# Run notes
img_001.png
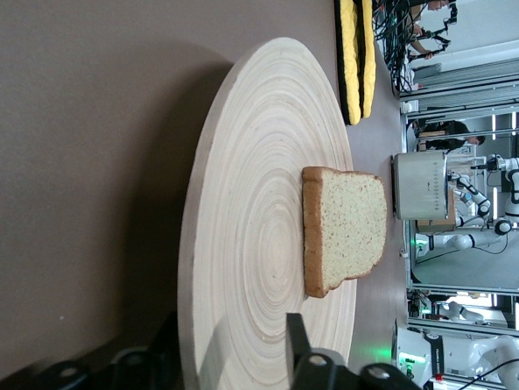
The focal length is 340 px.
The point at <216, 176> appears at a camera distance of 14.9 centimetres.
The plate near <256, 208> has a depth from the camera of 22.7 centimetres.
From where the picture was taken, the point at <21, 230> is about 10.7 centimetres away.
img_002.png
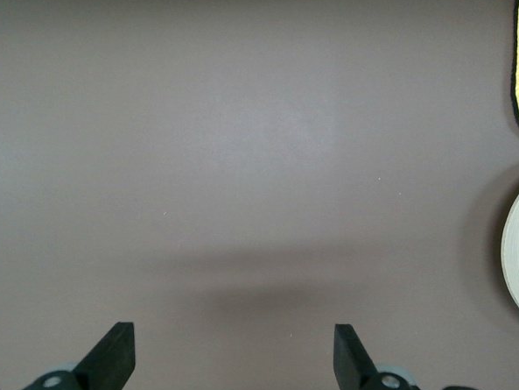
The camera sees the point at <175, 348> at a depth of 53.5 centimetres.
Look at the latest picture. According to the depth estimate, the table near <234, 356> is 53.3 centimetres from the camera.
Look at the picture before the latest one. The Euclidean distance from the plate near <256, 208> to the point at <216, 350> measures 9.7 centimetres.
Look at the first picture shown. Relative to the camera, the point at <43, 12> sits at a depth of 11.7 centimetres.
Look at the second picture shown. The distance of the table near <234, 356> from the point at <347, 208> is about 29.4 centimetres.
